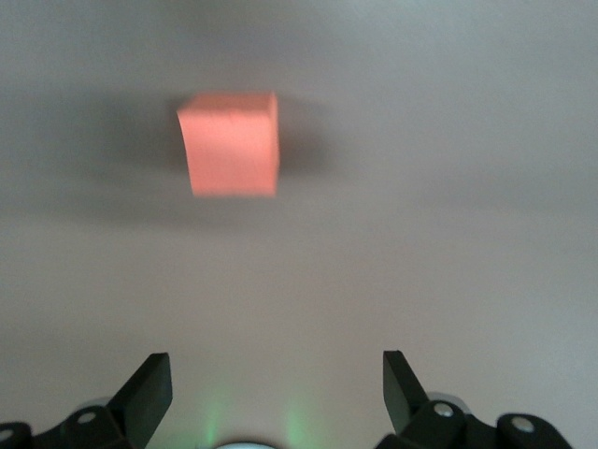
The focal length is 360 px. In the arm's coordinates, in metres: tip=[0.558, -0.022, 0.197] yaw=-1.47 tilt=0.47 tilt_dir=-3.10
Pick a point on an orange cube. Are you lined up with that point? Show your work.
Orange cube: at (231, 142)
Going straight down, the gripper lands at: (293, 174)
Error right in the image ≈ -0.039 m
Error up in the image ≈ 0.052 m
Image right, in the arm's axes = (cos(yaw), sin(yaw)) = (cos(-1.47), sin(-1.47)) = (0.101, -0.995)
Image up, in the arm's axes = (-sin(yaw), cos(yaw)) = (0.995, 0.101)
Move = error right × image right + error up × image up = -0.039 × (0.101, -0.995) + 0.052 × (0.995, 0.101) = (0.048, 0.044) m
New position = tip + move = (0.558, -0.022) + (0.048, 0.044) = (0.606, 0.022) m
Distance to move = √(0.048² + 0.044²) = 0.065 m
Lined up (within 0.02 m)? 0.065 ≥ 0.02, so no
